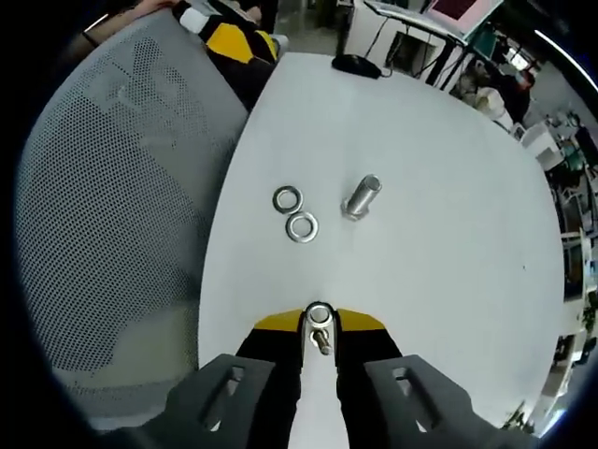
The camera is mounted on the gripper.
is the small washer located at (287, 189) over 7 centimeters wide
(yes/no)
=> No
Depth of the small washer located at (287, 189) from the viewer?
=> 9.3 inches
